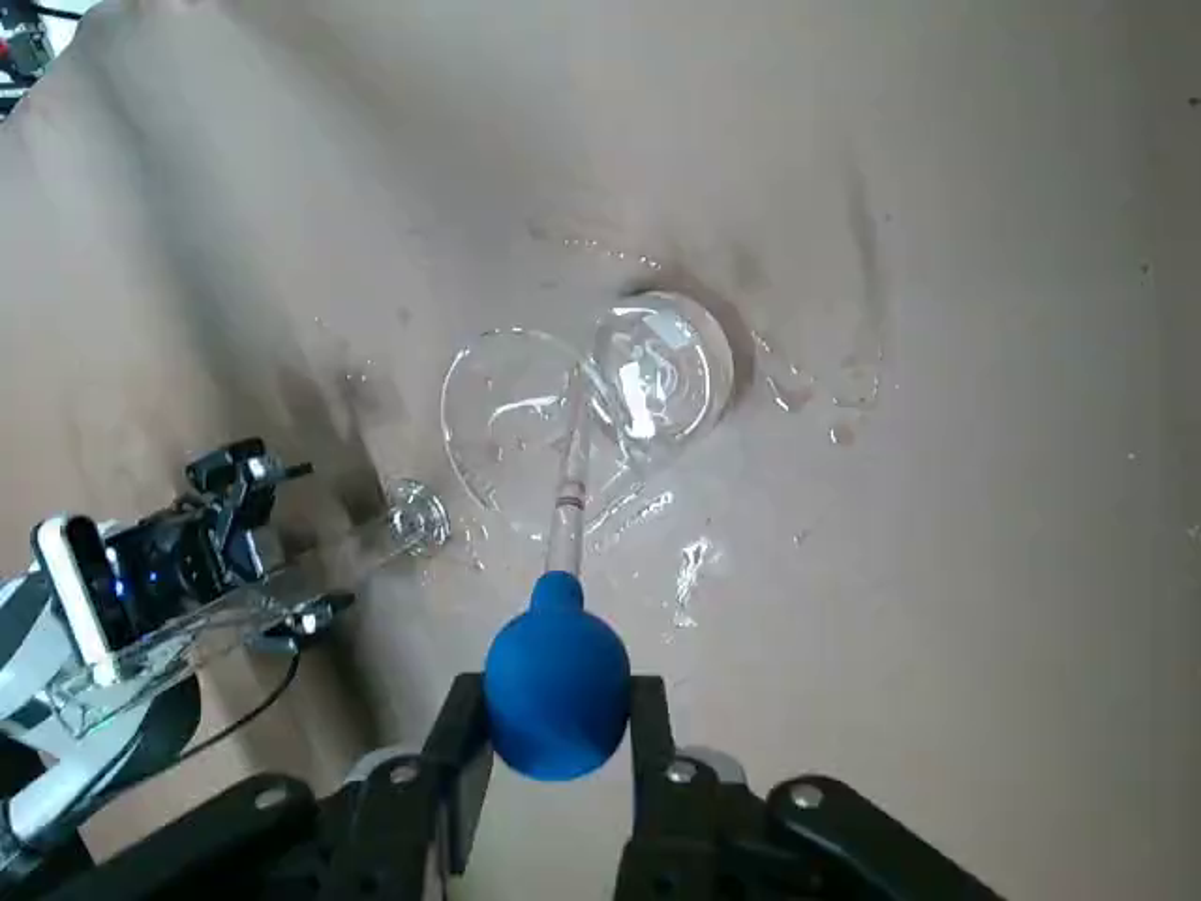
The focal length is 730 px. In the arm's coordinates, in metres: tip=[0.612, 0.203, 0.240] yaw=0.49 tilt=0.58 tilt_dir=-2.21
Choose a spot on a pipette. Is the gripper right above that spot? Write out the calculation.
Pipette: pixel (554, 676)
Going straight down, the gripper lands at: (563, 708)
Error right in the image ≈ 0.007 m
Error up in the image ≈ 0.019 m
Image right, in the arm's axes = (cos(yaw), sin(yaw)) = (cos(0.49), sin(0.49)) = (0.882, 0.471)
Image up, in the arm's axes = (-sin(yaw), cos(yaw)) = (-0.471, 0.882)
Move = error right × image right + error up × image up = 0.007 × (0.882, 0.471) + 0.019 × (-0.471, 0.882) = (-0.003, 0.020) m
New position = tip + move = (0.612, 0.203) + (-0.003, 0.020) = (0.609, 0.223) m
Length of the move = √((-0.003)² + 0.020²) = 0.02022 m
Lined up (within 0.02 m)? 0.02022 ≥ 0.02, so no
